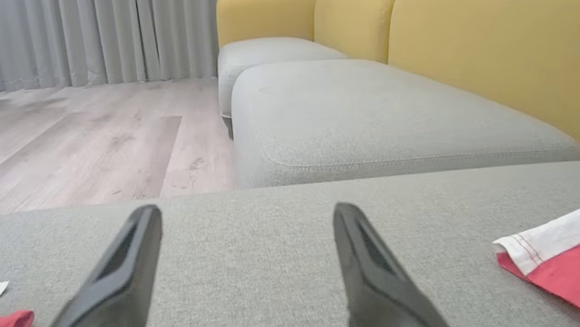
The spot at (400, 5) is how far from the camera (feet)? 5.4
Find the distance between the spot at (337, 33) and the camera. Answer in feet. 7.7
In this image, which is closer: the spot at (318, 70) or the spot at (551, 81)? spot at (551, 81)
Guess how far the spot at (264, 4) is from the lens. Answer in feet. 9.3
